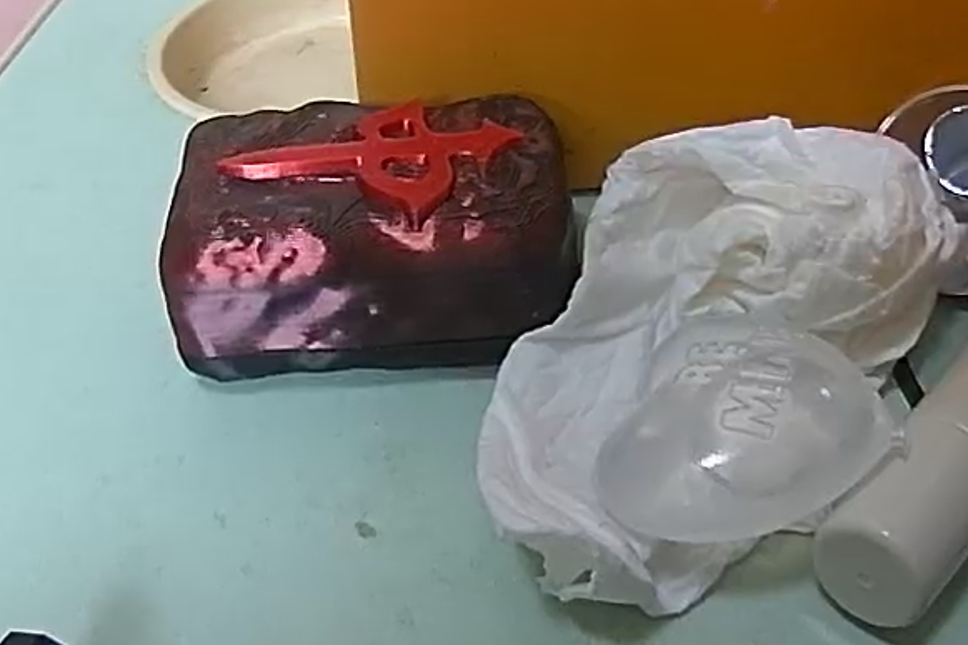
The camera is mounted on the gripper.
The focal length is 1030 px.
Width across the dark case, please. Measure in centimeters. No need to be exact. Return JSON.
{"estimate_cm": 4}
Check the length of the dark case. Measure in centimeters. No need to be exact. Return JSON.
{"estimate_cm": 6}
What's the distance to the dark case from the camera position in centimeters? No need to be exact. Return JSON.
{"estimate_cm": 14}
